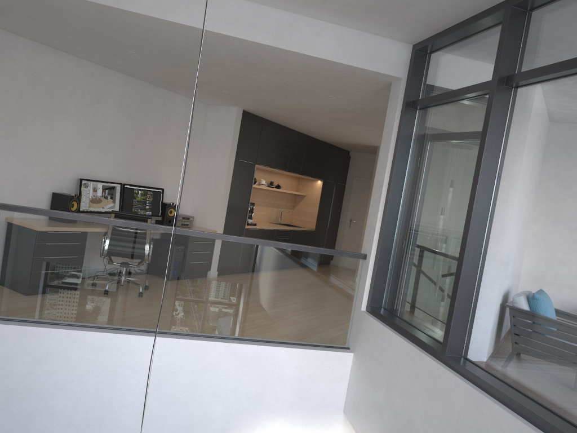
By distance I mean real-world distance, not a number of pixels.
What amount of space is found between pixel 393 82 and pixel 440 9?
1.06 meters

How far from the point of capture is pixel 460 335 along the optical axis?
3294mm

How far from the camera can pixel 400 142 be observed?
4.40m

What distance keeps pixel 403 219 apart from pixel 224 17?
2.24 metres

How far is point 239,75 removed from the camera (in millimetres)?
5454

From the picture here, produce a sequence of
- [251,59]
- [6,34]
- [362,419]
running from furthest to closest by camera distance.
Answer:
[6,34]
[251,59]
[362,419]

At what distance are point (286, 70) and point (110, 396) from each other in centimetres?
330

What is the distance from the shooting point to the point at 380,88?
4933 mm

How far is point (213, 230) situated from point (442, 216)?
4.67 metres

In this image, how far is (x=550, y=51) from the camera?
2948mm

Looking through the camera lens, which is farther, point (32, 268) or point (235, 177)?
point (235, 177)

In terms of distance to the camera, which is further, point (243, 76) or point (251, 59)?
point (243, 76)

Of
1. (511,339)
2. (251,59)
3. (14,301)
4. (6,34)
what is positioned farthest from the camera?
(6,34)

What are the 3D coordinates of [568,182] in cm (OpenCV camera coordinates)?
(150, -18, 267)

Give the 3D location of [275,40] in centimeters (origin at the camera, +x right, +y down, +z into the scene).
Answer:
(-11, -144, 410)

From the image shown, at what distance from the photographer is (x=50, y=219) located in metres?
3.89

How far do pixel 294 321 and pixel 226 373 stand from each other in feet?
2.41

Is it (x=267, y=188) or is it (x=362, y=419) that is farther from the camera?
(x=267, y=188)

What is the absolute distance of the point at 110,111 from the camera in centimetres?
645

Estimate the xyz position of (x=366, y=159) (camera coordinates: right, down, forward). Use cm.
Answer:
(180, -130, 1151)

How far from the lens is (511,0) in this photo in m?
3.17

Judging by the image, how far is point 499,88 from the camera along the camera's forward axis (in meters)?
3.20

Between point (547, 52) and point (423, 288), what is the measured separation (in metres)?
1.86
